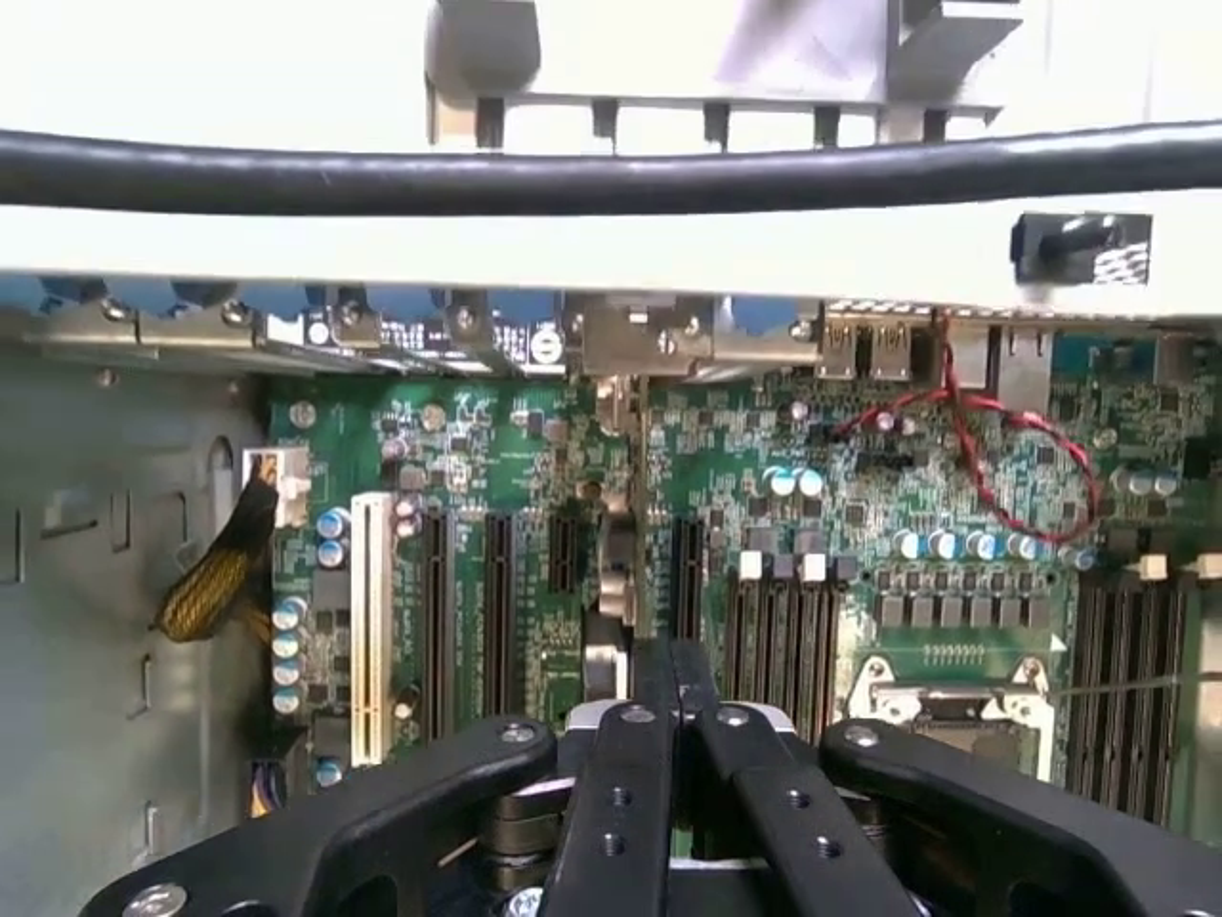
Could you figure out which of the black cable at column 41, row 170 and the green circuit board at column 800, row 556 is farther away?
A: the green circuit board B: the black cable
A
